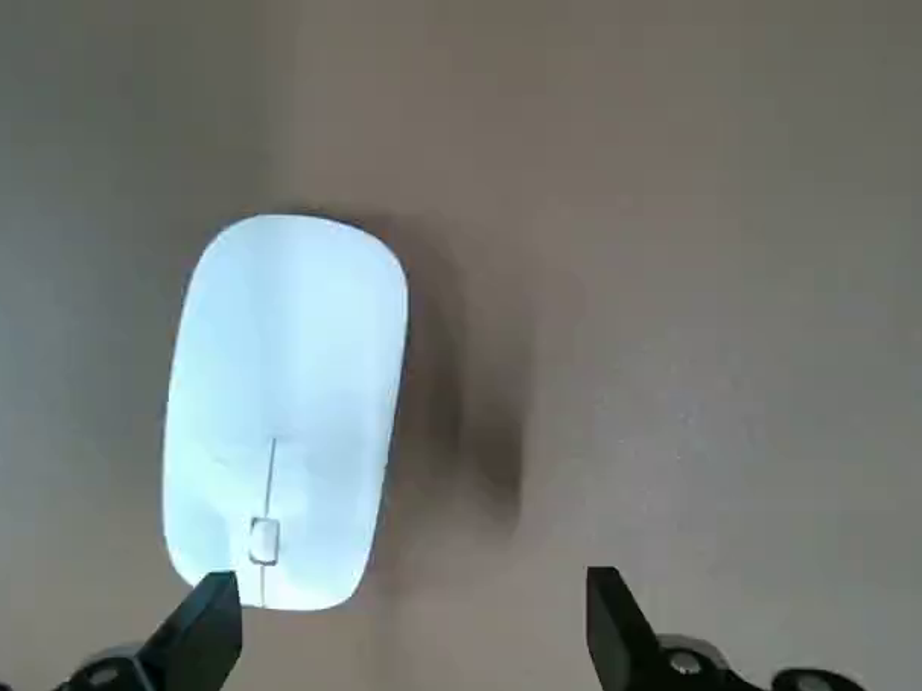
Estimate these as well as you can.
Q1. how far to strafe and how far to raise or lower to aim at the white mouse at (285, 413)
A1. left: 3.4 cm and up: 4.3 cm

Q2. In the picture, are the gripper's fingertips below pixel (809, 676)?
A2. no

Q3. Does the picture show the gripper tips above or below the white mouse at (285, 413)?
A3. below

